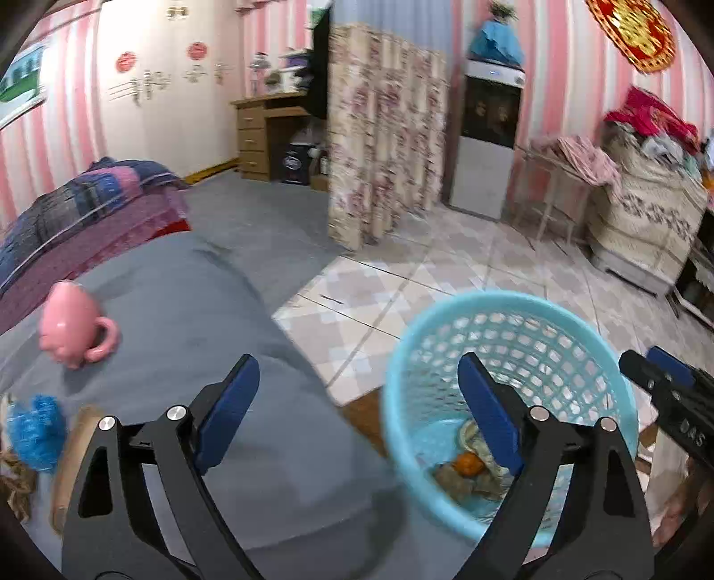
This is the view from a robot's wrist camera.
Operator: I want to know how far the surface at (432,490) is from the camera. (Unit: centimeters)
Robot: 12.2 cm
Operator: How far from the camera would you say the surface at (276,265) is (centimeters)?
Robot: 117.0 cm
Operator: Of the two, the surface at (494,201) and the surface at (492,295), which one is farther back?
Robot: The surface at (494,201)
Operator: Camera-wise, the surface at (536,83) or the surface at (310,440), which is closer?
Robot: The surface at (310,440)
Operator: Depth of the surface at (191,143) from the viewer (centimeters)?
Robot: 205.2 cm
